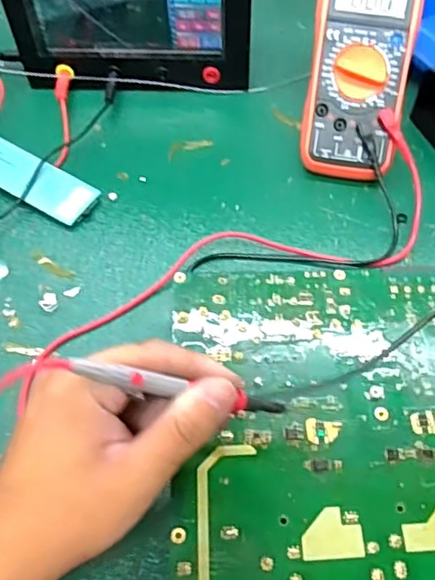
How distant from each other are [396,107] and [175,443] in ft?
1.11

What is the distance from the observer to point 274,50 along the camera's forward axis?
59.2 cm

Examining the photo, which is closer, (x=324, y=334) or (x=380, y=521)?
(x=380, y=521)

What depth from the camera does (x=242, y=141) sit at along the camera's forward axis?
51.7cm

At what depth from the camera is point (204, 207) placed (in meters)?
0.47

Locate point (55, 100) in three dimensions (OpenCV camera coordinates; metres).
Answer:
(-0.142, -0.167, 0.529)

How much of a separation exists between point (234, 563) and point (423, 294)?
0.21 m

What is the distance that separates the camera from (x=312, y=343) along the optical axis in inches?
14.10

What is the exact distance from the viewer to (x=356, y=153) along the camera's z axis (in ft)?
1.53

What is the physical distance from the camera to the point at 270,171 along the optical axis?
0.50 metres

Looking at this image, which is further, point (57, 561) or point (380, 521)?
point (380, 521)

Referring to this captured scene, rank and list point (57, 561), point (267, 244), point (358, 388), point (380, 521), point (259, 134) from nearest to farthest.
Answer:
point (57, 561) → point (380, 521) → point (358, 388) → point (267, 244) → point (259, 134)

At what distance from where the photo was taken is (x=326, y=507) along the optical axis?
0.992ft

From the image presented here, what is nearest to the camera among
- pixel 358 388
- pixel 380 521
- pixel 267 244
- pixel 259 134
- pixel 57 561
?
pixel 57 561

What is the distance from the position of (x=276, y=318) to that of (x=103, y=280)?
5.55 inches

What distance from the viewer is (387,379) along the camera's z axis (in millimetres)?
344

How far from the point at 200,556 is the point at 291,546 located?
0.05 metres

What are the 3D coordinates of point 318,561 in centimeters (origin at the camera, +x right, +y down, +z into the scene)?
(5.2, 13.9, 28.7)

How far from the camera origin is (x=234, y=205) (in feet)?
1.56

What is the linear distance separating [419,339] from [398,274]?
0.167 feet

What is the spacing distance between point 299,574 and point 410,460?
88mm

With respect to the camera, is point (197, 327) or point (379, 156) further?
point (379, 156)

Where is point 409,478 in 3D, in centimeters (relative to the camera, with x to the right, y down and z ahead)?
(10.7, 10.5, 31.0)
